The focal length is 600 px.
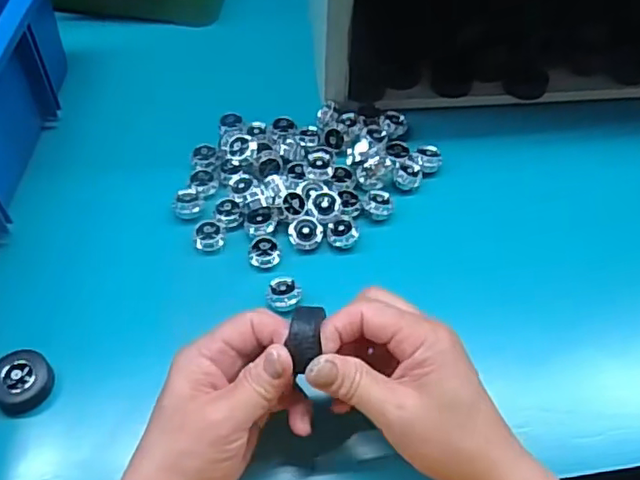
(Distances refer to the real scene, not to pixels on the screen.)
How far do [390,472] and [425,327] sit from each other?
107 millimetres

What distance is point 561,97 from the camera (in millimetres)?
582

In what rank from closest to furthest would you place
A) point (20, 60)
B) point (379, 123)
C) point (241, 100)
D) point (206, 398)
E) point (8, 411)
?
point (206, 398), point (8, 411), point (20, 60), point (379, 123), point (241, 100)

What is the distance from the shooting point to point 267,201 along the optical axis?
0.462 meters

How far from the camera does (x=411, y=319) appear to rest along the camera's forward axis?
32.3cm

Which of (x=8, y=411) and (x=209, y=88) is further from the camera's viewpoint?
(x=209, y=88)

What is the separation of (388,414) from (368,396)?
1.4 centimetres

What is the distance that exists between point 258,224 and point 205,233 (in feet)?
0.134

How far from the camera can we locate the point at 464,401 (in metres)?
0.306

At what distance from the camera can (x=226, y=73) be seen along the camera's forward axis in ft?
2.088

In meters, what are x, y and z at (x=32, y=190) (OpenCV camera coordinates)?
(-0.241, -0.042, 0.492)

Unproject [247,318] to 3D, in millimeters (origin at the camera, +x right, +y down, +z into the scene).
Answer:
(-41, 45, 338)

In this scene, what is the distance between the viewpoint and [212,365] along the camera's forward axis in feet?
1.063

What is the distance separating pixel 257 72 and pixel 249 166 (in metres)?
0.191

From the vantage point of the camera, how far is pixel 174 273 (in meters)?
0.504

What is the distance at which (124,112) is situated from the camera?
58.7 centimetres

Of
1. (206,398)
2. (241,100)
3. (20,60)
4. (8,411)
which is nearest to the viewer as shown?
(206,398)

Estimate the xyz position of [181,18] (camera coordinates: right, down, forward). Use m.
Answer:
(-0.151, -0.241, 0.641)

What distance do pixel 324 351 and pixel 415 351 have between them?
4.8 cm

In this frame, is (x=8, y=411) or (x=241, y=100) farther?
(x=241, y=100)

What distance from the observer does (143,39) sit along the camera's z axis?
0.630 m

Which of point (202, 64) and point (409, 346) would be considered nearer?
point (409, 346)

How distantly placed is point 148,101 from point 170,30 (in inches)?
3.73
